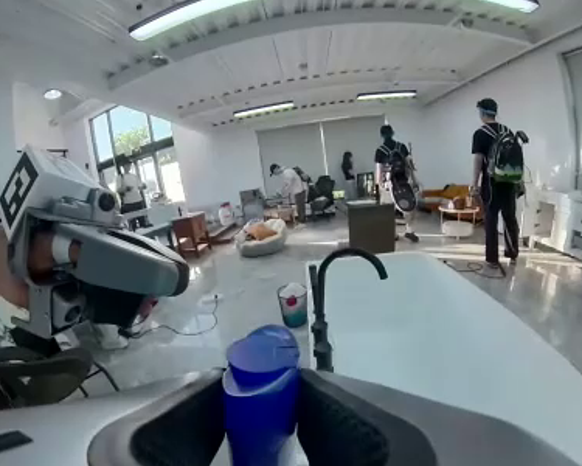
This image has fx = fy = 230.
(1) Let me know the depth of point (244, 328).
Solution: roughly 178.4 centimeters
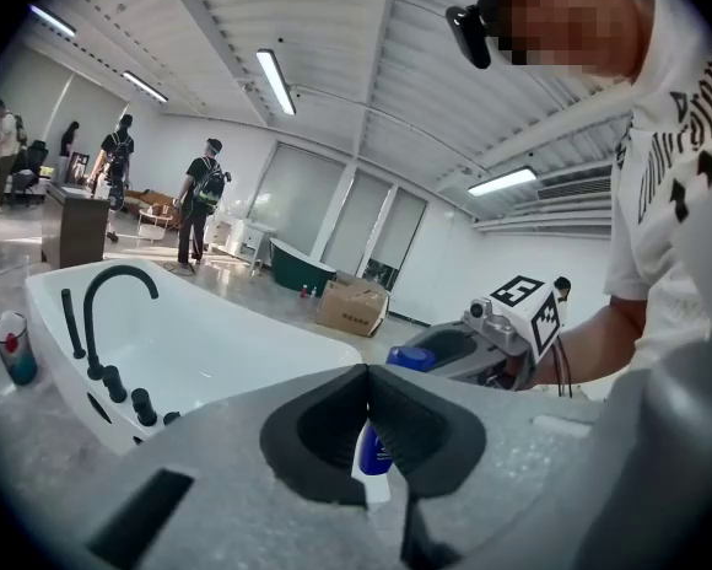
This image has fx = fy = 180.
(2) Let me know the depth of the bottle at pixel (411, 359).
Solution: roughly 17.2 centimeters
